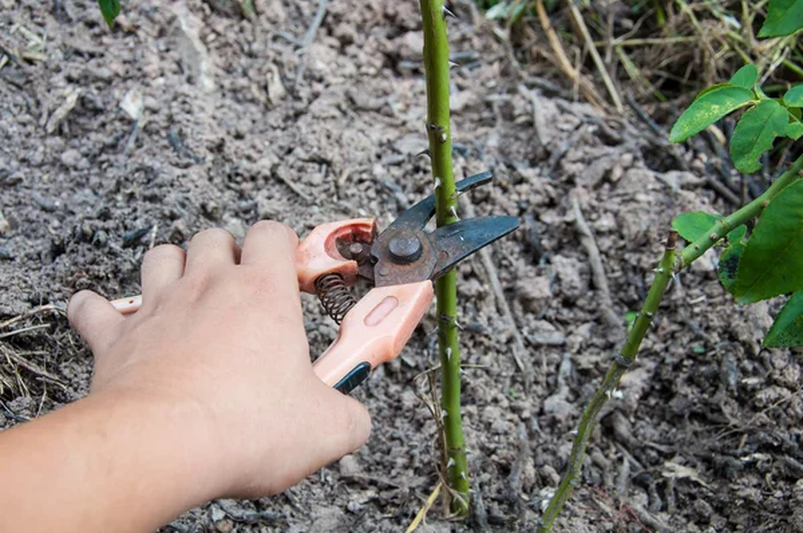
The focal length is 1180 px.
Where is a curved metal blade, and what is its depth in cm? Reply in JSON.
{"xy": [428, 204], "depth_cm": 58.1}
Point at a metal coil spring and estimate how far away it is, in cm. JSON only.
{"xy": [335, 296], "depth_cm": 55.5}
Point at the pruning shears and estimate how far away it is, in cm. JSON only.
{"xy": [390, 277], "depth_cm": 55.0}
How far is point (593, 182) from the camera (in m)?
0.762
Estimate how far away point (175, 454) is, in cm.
44.8
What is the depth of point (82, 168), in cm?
72.4
